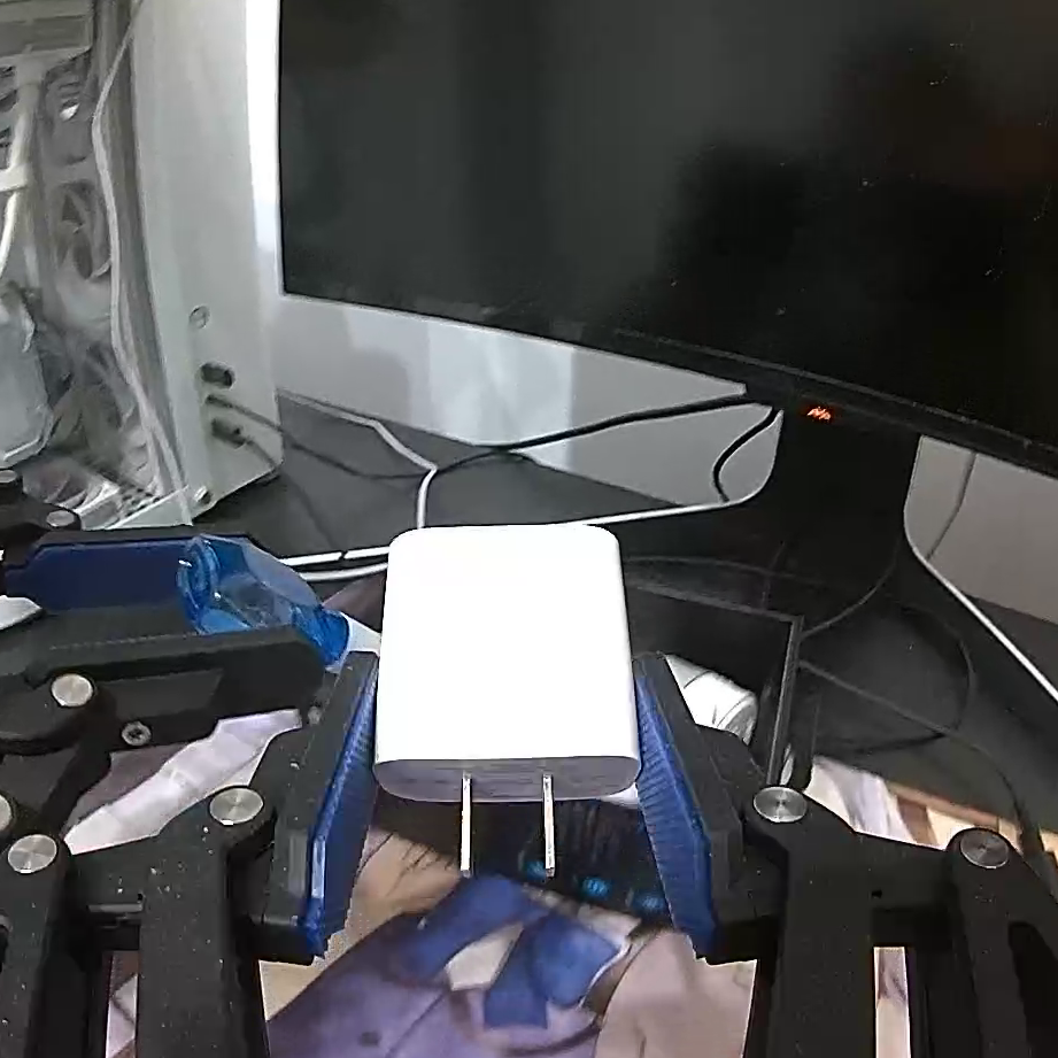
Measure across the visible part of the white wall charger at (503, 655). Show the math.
Real size ~ 4.7 cm
Edge pixels: (498, 527), (509, 802)
Size in pixels = sqrt((509 - 498)**2 + (802 - 527)**2) = 275 px
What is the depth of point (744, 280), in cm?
24.8
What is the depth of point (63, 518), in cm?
13.4
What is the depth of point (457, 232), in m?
0.31
